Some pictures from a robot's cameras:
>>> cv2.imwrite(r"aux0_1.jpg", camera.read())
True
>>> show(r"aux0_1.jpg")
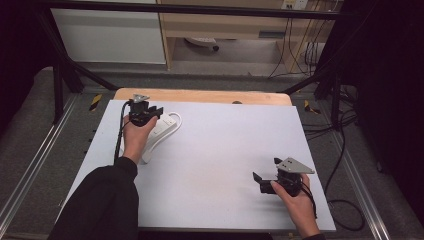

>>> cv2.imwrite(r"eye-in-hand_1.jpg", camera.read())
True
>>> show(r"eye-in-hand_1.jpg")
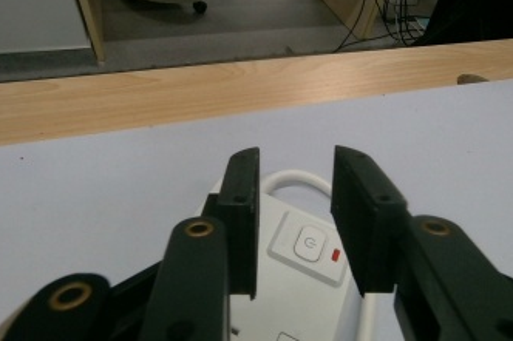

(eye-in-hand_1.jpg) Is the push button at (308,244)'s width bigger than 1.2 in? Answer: no
